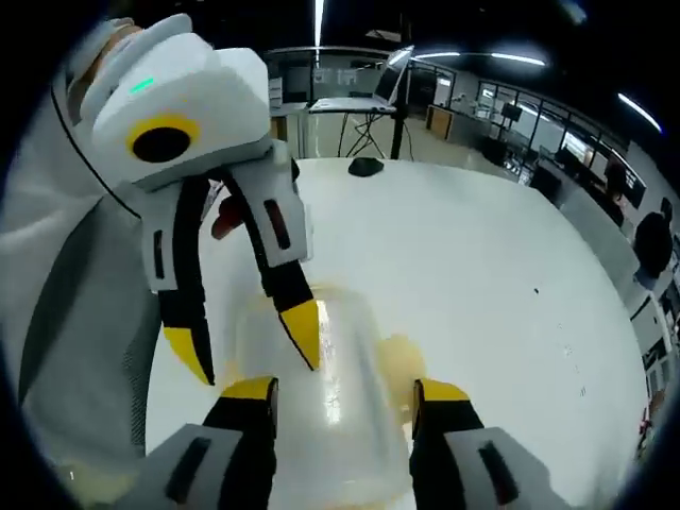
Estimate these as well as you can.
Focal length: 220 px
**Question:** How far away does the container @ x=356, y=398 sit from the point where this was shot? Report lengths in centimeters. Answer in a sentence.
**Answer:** The distance from the camera to the container @ x=356, y=398 is 19.0 centimeters.

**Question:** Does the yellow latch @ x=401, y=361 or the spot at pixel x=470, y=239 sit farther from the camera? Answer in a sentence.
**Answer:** Comparing the spot at pixel x=470, y=239 and the yellow latch @ x=401, y=361, the more distant object is the spot at pixel x=470, y=239.

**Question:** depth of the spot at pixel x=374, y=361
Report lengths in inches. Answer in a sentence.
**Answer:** The spot at pixel x=374, y=361 appears at a camera distance of 8.5 inches.

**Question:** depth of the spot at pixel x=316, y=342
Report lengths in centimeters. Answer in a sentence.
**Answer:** In this image, the depth of the spot at pixel x=316, y=342 is roughly 12.3 centimeters.

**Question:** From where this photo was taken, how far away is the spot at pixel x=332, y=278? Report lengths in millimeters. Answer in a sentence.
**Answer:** The spot at pixel x=332, y=278 has a depth from the camera of 286 millimeters.

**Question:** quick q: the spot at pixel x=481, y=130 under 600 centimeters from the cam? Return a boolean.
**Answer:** True

